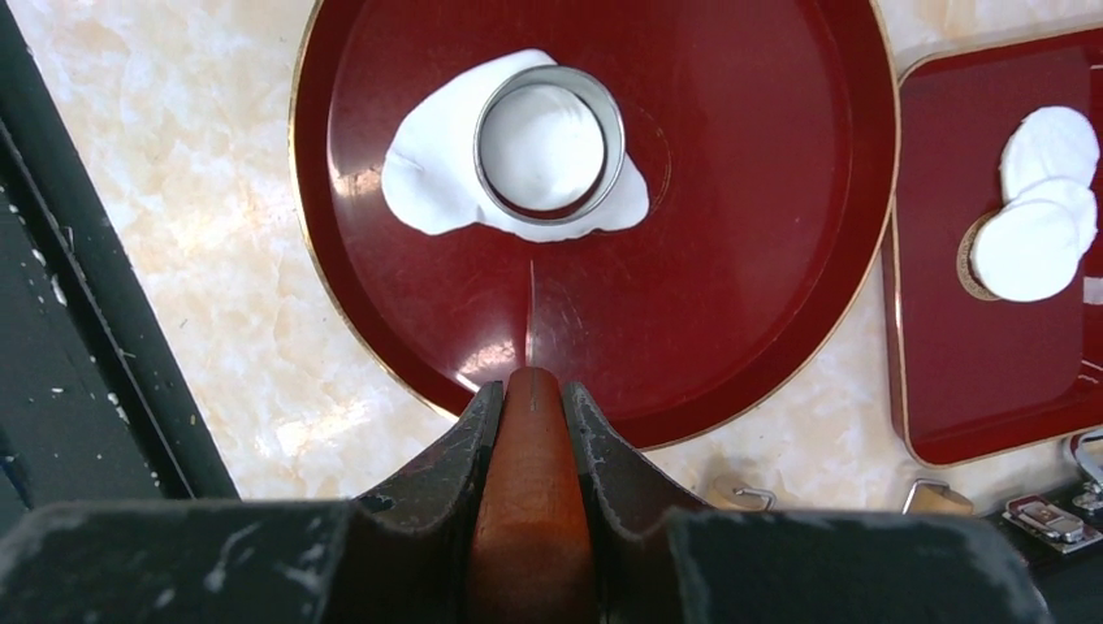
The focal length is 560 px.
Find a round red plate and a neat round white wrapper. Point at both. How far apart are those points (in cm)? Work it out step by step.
Round red plate: pixel (675, 311), depth ≈ 31.6 cm
Neat round white wrapper: pixel (1024, 256), depth ≈ 33.2 cm
Gap across the image ≈ 21.5 cm
Depth gap = 33.2 - 31.6 = 1.6 cm
Straight-line distance = sqrt(gap across the image^2 + depth gap^2) = sqrt(21.5^2 + 1.6^2) = 21.6 cm
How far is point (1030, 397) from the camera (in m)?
0.365
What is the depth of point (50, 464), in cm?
28.8
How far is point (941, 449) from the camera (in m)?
0.354
